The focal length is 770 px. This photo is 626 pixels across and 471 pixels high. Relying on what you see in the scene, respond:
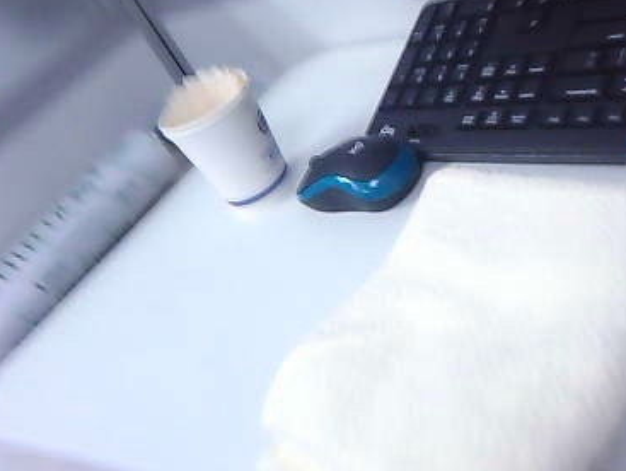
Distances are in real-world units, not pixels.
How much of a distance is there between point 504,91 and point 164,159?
402mm

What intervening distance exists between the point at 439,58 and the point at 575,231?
0.25 m

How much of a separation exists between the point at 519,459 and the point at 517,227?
12.5 cm

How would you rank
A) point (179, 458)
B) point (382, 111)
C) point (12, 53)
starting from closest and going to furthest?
point (179, 458) → point (382, 111) → point (12, 53)

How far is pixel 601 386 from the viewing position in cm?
31.0

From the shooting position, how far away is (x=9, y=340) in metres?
0.66

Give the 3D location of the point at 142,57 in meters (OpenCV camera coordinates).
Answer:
(-0.194, -0.203, 0.900)

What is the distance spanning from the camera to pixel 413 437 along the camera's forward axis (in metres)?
0.32

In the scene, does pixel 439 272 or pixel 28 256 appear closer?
pixel 439 272

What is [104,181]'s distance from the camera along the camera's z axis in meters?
0.75

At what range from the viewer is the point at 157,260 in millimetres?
646

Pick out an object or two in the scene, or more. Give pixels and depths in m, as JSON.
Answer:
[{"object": "cloth", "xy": [483, 357], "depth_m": 0.337}]

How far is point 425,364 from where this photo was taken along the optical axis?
352 millimetres

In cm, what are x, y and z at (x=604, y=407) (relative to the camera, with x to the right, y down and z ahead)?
(11.7, 6.9, 30.7)

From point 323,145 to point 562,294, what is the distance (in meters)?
0.35

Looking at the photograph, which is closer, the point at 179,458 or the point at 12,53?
the point at 179,458

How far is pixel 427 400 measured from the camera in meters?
0.33

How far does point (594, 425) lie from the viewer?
30.4 centimetres
